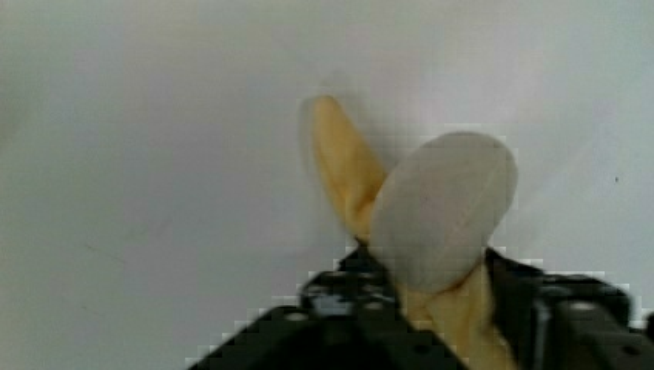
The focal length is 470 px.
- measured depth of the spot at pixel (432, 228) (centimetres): 15
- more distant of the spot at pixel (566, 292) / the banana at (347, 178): banana at (347, 178)
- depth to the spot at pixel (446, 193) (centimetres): 15
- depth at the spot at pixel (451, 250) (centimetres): 15
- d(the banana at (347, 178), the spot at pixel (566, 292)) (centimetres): 8
